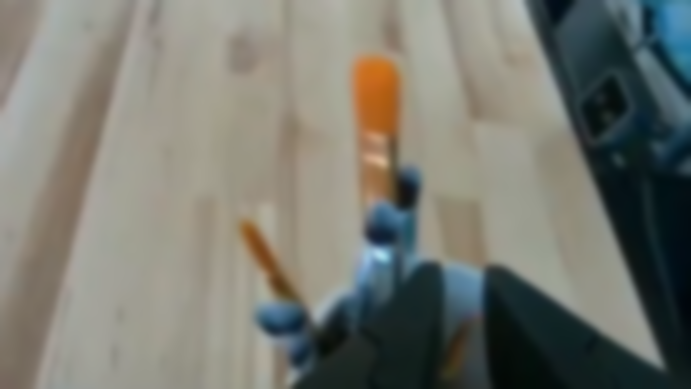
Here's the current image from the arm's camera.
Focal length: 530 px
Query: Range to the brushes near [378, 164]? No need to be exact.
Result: 0.13 meters
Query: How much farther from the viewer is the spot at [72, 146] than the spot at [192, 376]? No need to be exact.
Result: 0.05 meters
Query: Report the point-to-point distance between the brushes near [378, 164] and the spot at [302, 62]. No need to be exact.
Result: 0.24 meters
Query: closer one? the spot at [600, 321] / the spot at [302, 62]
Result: the spot at [600, 321]
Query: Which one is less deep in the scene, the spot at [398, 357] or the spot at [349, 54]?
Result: the spot at [398, 357]
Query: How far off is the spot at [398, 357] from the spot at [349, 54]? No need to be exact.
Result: 0.33 meters
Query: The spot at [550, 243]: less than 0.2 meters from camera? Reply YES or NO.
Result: NO
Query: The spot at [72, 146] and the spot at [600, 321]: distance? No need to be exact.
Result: 0.31 meters
